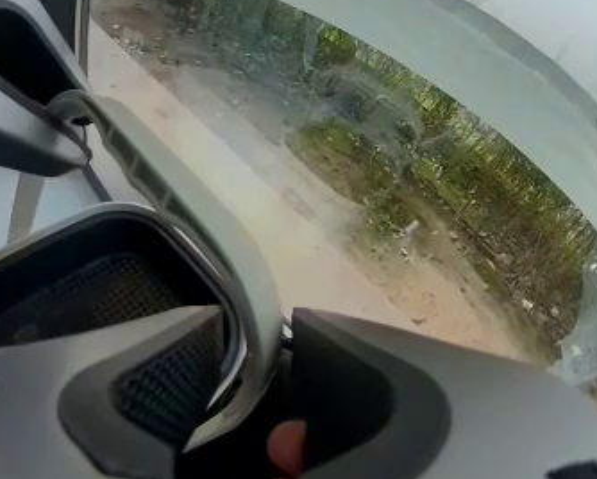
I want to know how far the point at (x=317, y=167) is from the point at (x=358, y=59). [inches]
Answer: around 6.6 inches
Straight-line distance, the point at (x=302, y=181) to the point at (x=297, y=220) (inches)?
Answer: around 3.1 inches
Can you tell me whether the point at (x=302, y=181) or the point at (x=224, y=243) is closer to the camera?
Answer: the point at (x=224, y=243)
